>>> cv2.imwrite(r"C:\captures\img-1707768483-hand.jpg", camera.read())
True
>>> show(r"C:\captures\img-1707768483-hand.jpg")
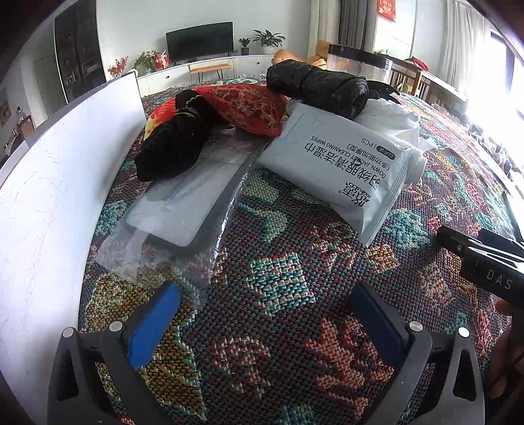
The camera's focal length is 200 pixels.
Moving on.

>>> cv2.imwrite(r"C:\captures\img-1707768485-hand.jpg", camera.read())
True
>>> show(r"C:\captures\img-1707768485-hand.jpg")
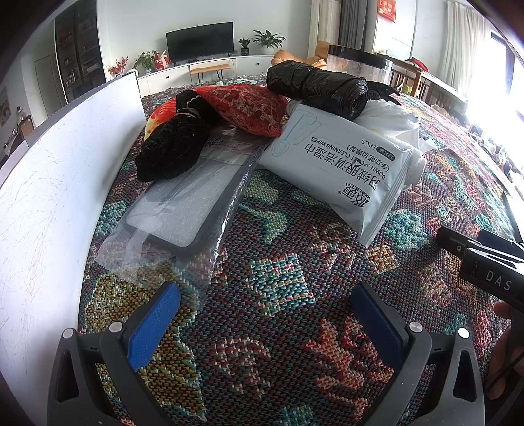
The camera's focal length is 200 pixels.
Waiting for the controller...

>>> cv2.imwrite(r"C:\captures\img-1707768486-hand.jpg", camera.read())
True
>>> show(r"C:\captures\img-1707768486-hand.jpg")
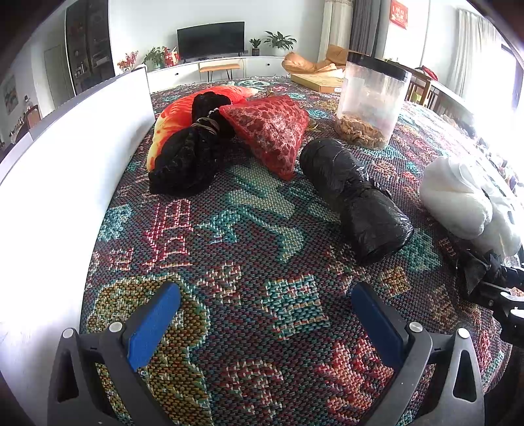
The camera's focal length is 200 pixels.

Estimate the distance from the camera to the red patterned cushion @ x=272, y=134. Roughly 15.7 centimetres from the viewpoint.
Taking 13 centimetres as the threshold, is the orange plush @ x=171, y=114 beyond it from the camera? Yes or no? Yes
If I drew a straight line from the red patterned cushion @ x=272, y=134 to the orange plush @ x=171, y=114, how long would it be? Looks like 12.0 centimetres.
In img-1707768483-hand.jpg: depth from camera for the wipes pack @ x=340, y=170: Looks like 13.0 centimetres.
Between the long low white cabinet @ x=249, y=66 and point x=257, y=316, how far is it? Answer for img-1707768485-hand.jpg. It's about 288.2 centimetres.
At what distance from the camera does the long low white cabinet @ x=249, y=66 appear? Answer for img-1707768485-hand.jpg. Around 203.0 centimetres.
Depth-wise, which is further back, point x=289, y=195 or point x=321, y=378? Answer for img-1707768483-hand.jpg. Point x=289, y=195.
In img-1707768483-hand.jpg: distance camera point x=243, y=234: 13.6 centimetres or so.
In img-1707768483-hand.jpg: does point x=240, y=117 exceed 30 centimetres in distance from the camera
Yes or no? No
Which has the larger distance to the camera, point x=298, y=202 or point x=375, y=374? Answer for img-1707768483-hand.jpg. My answer is point x=298, y=202.
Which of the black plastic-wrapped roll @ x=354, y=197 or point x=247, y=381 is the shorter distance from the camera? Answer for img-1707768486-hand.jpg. Point x=247, y=381 is closer.
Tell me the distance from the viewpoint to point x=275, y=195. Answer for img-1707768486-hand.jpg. Maybe 16.0 centimetres.
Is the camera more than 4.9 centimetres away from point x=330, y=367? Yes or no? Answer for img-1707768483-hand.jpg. Yes
